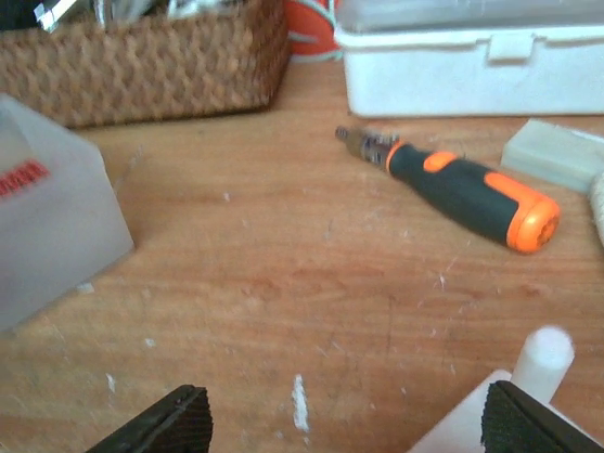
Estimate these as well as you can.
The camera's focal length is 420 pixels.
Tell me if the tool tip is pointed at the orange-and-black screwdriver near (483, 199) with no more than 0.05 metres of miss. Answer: nope
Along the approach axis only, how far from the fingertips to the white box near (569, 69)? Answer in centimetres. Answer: Roughly 28.9 centimetres.
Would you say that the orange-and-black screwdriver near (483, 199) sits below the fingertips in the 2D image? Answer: Nope.
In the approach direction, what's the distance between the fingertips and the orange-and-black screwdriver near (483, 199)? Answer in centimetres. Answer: 15.9 centimetres from the fingertips.
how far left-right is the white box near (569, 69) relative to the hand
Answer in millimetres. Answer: Approximately 170 millimetres right.
